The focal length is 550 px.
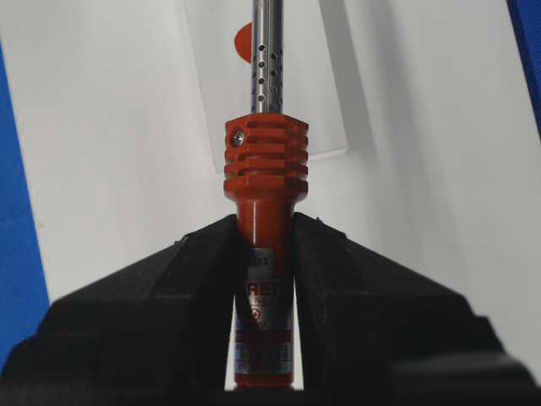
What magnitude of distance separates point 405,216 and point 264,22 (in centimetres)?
11.4

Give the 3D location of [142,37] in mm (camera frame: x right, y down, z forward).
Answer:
(-56, -78, 247)

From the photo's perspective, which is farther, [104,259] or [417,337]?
[104,259]

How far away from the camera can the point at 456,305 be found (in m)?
0.080

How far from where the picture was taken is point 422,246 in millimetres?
234

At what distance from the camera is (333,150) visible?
0.228 meters

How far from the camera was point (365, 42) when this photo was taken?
0.794ft

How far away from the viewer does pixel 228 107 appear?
0.230 m

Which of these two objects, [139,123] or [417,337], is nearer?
[417,337]

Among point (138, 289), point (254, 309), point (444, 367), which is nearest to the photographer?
point (444, 367)

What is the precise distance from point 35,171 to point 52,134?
0.72 inches

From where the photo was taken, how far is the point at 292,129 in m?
0.153

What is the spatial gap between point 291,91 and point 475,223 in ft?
0.315

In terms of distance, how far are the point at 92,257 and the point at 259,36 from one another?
134 mm

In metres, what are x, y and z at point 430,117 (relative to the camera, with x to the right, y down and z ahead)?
(0.071, -0.041, 0.238)

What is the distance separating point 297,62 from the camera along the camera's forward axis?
0.229 metres

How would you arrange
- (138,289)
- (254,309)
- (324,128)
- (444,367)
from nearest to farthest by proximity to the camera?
1. (444,367)
2. (138,289)
3. (254,309)
4. (324,128)

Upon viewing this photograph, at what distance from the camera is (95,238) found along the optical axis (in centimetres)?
24.3

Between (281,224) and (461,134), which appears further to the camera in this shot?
(461,134)

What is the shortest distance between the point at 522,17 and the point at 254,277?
0.178 meters

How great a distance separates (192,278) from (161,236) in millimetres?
151

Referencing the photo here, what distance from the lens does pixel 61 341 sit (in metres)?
0.071

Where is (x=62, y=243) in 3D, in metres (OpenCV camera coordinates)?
(-0.091, 0.014, 0.244)
